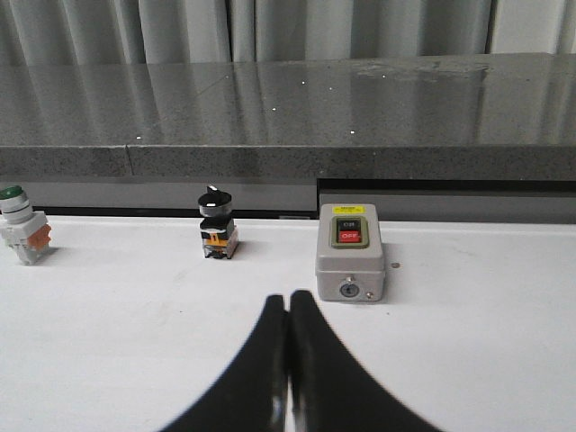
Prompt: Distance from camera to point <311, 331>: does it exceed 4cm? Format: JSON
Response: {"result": true}

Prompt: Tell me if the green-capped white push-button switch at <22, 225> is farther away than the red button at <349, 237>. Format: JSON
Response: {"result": true}

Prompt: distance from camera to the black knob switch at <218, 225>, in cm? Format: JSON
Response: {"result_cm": 44.8}

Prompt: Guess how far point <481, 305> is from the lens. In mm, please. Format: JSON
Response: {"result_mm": 384}

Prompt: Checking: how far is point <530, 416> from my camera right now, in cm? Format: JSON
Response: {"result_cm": 28.7}

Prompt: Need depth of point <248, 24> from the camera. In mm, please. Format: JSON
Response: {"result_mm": 1042}

